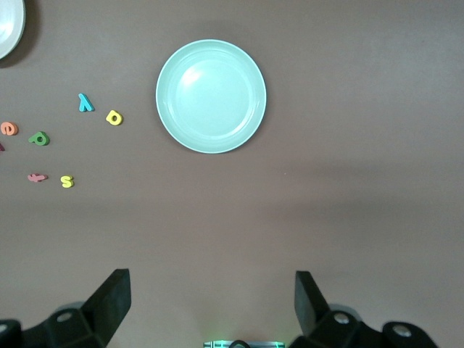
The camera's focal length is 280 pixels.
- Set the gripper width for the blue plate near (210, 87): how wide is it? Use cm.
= 19.8
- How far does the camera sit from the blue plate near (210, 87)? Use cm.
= 51.9
